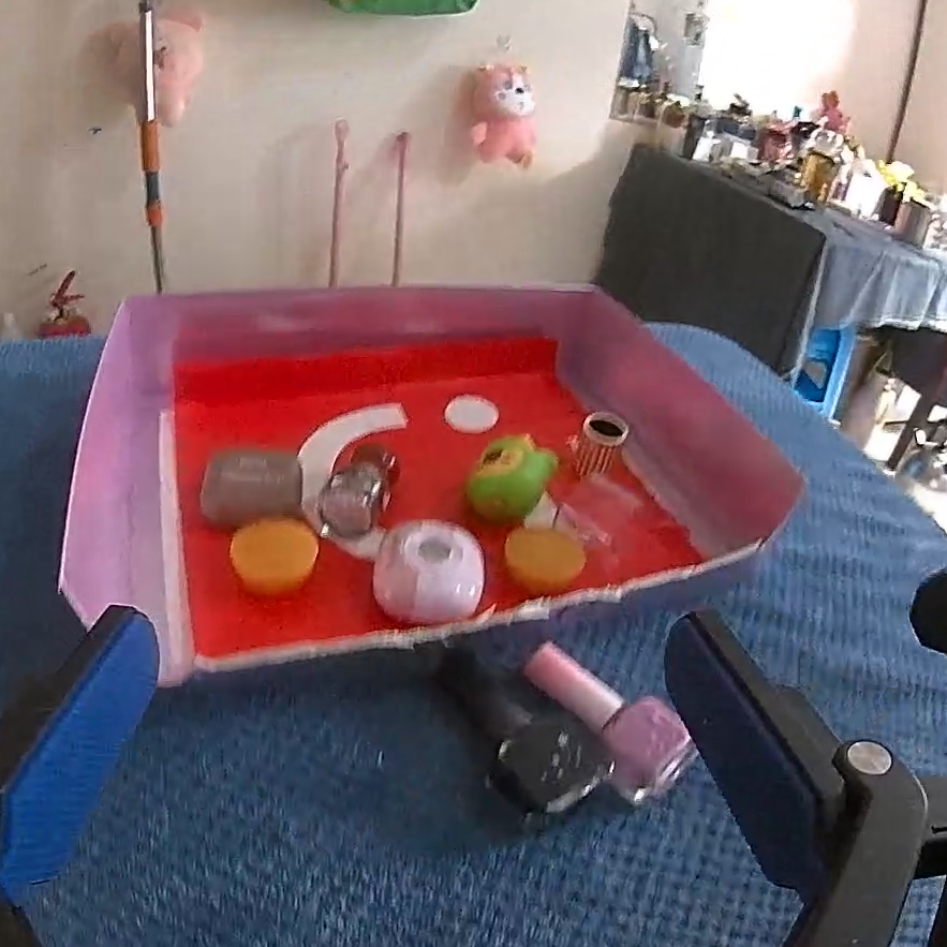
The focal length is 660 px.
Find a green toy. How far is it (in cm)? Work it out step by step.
Location: (505, 485)
Edges: (484, 518), (534, 441)
Size in the image = √((534 - 484)² + (518 - 441)²) = 92 px
Real size ≈ 4.6 cm
Distance from the camera = focal length · real size / size in the image = 660 · 4.6 / 92 = 33.0 cm
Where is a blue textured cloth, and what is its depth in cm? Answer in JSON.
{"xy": [302, 926], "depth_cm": 16.2}
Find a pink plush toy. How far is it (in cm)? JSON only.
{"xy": [505, 131], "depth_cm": 136.4}
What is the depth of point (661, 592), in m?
0.268
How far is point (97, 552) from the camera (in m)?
0.229
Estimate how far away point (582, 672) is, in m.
0.243
